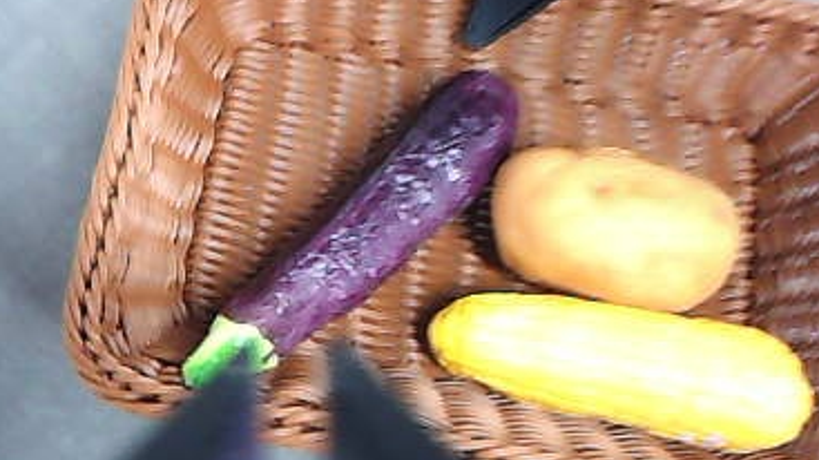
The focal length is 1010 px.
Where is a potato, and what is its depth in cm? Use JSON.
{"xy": [610, 224], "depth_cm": 38.9}
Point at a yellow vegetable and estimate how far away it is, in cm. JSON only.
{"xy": [679, 376], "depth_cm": 36.7}
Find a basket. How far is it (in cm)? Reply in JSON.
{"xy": [291, 34], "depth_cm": 50.8}
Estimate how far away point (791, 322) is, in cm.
41.1
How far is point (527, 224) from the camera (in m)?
0.40
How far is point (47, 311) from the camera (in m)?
0.48
